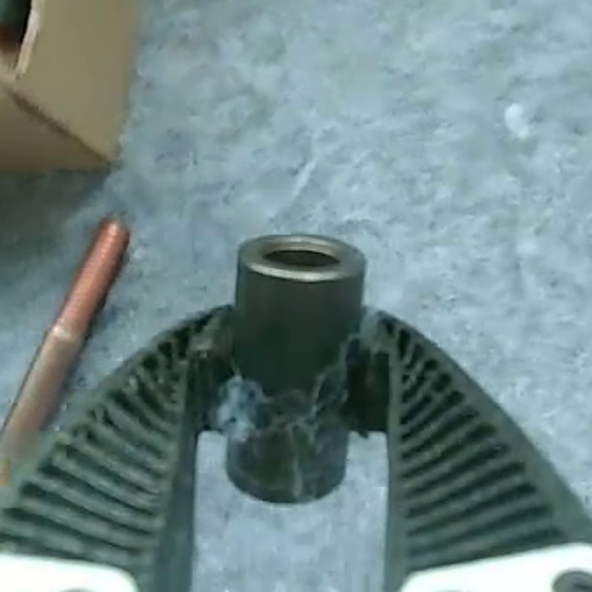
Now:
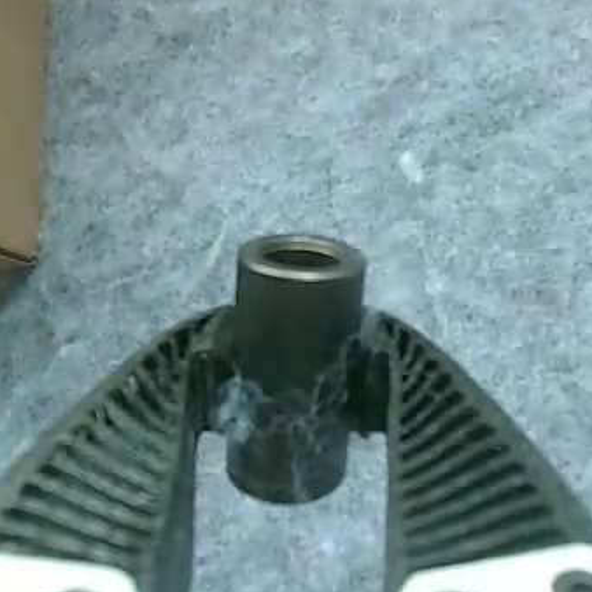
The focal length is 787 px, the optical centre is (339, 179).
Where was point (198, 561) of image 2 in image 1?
hidden
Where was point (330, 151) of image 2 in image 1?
[432, 92]
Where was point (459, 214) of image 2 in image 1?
[560, 176]
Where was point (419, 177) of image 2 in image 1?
[523, 133]
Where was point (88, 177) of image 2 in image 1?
[177, 83]
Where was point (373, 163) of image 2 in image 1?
[477, 111]
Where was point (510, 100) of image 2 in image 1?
out of view
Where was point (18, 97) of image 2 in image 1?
out of view
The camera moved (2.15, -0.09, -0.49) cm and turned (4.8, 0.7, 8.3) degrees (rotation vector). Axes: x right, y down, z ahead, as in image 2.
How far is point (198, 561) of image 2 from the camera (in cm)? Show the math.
In image 1: hidden, so can't triangulate
Depth by eye ≈ 18.4 cm
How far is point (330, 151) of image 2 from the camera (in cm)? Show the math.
In image 1: (432, 92)
Lens distortion: small
Corrected for the turn = (432, 92) rotated by (-4.8, -0.7, -8.3) degrees = (413, 146)
Shift in x = 413 − 330 = 83 px
Pixels from centre = 413 − 339 = 74 px
Depth = (focal length × move right − pixels from centre × move ahead) / shift = (787 × 2.15 − 74 × (-0.49)) / 83 = (1692.05 − (-36.26)) / 83 = 1728.31 / 83 = 20.8 cm
